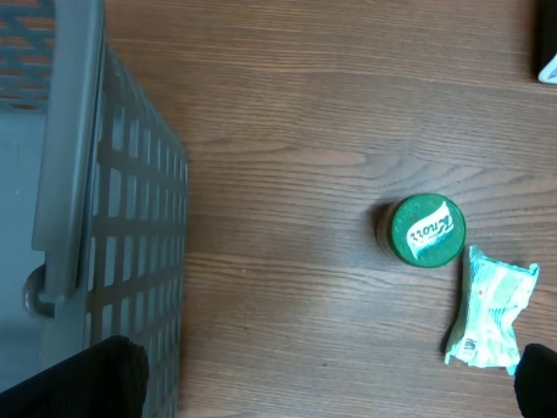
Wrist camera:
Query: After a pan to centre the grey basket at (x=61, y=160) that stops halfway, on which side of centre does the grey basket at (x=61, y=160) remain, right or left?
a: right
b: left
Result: b
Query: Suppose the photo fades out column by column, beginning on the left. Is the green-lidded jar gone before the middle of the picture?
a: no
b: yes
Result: a
